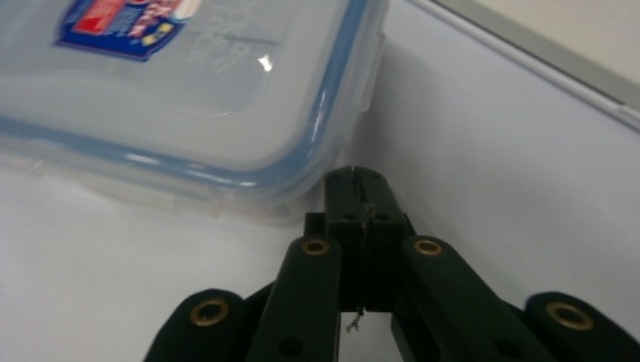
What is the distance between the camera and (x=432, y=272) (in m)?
0.064

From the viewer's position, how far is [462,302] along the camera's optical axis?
5.6 centimetres

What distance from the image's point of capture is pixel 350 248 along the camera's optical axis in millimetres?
78

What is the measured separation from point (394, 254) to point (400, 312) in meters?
0.013

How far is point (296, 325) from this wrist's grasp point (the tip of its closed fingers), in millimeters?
65

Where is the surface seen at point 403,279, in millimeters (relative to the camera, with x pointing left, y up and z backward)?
(-18, -21, -70)

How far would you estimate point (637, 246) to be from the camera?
4.27 inches

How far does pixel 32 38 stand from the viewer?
0.168 metres

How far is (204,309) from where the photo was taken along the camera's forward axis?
58mm

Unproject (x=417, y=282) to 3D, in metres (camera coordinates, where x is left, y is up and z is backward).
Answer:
(-0.019, -0.020, -0.064)

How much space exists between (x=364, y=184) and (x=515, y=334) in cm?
5.1

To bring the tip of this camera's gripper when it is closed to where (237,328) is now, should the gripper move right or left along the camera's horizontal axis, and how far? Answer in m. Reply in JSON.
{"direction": "left", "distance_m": 0.022}

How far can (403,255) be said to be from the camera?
7.1cm

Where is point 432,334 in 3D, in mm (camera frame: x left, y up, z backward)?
(-20, -27, -57)

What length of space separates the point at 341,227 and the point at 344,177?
23mm

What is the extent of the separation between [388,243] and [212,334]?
4.2 cm

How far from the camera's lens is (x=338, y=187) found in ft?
0.300

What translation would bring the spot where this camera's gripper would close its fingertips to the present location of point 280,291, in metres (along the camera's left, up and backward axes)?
(0.016, -0.013, 0.054)

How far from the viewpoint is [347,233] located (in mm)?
78
